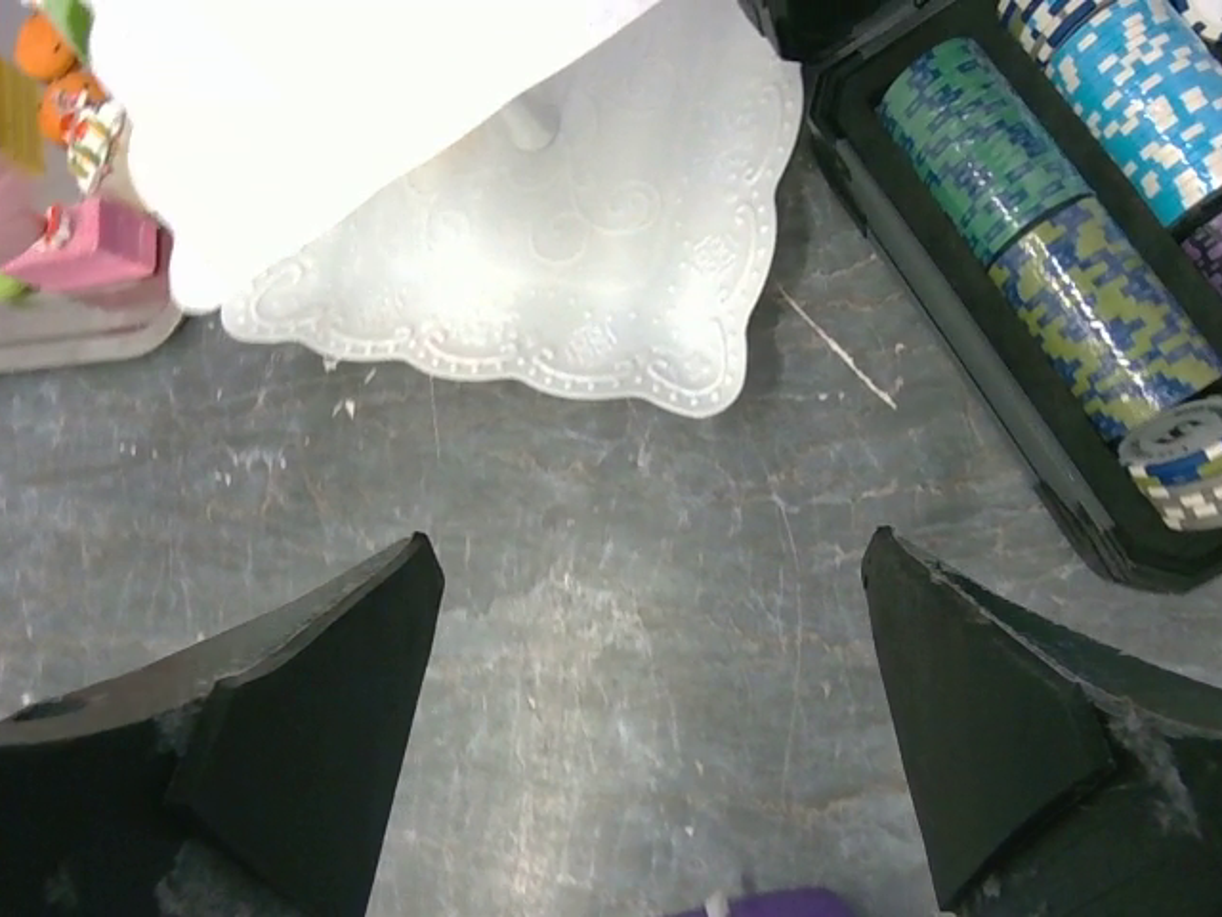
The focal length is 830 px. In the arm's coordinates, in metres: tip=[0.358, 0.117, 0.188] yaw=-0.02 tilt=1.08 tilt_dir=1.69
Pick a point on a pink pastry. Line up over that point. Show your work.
Pink pastry: pixel (92, 253)
Spot straight below the gripper: (769, 585)
Offset right in the picture ≈ -0.315 m
Offset up in the picture ≈ 0.157 m
Picture right, in the arm's axes = (cos(yaw), sin(yaw)) = (cos(-0.02), sin(-0.02)) = (1.000, -0.020)
Picture up, in the arm's axes = (-sin(yaw), cos(yaw)) = (0.020, 1.000)
Move = offset right · picture right + offset up · picture up = -0.315 · (1.000, -0.020) + 0.157 · (0.020, 1.000) = (-0.312, 0.163) m
New position = tip + move = (0.358, 0.117) + (-0.312, 0.163) = (0.046, 0.280) m
Length of the move = √((-0.312)² + 0.163²) = 0.352 m
Lined up to begin with (within 0.02 m)? 0.352 ≥ 0.02, so no
